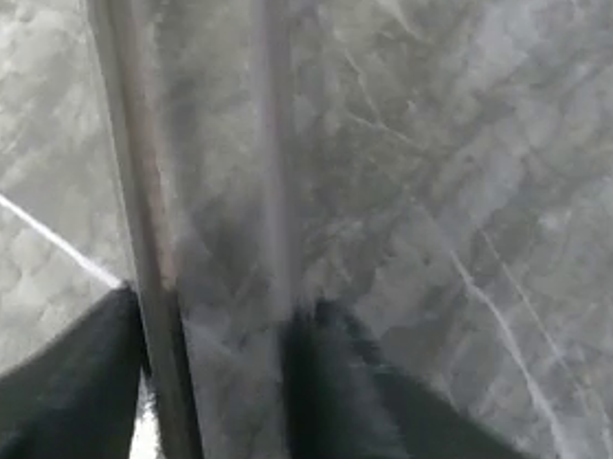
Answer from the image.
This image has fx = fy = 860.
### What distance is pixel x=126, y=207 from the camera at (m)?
Approx. 0.159m.

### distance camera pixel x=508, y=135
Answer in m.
Approx. 0.151m.

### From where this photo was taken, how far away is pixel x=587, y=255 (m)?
Approx. 0.150m.

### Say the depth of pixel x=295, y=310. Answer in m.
Approx. 0.156m.

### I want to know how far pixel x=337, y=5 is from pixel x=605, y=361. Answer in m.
Approx. 0.078m.

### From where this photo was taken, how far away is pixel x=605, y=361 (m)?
Approx. 0.151m.

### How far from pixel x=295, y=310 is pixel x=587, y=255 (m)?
Approx. 0.052m.

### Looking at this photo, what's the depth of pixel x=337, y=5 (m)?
Approx. 0.153m.

